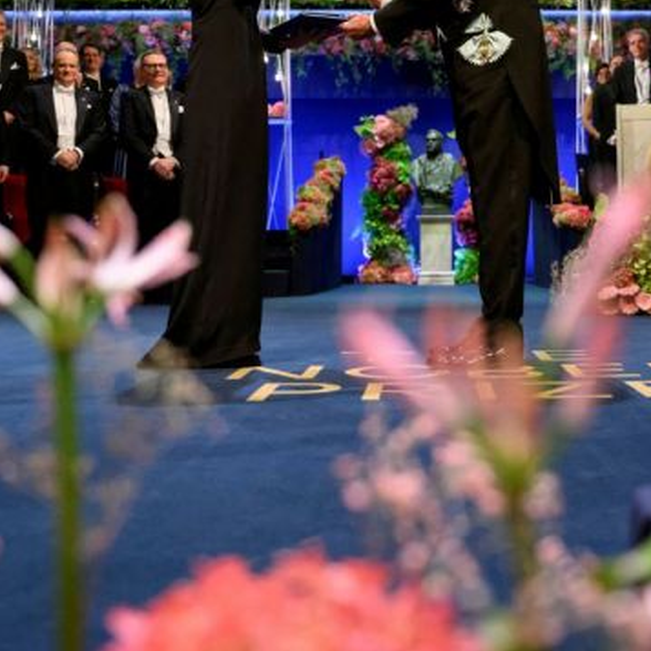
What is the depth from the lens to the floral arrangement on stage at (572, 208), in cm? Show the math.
Edge pixels: (575, 188), (560, 228)
Real size across the line of sight: about 25.6 cm
Size in the image = sqrt((575 - 560)^2 + (228 - 188)^2) = 43 px
Focal length: about 1150 px
Depth = focal length * real size / size in the image = 1150 * 25.6 / 43 = 684.7 cm
